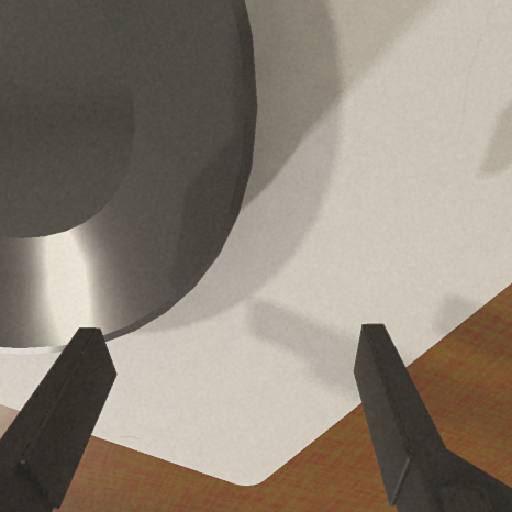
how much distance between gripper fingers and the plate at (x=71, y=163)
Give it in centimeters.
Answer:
7.9 centimetres.
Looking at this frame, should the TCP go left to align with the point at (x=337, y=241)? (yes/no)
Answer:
No.
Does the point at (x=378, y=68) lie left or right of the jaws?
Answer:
Right.
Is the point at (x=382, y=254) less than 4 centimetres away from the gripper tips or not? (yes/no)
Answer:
No.
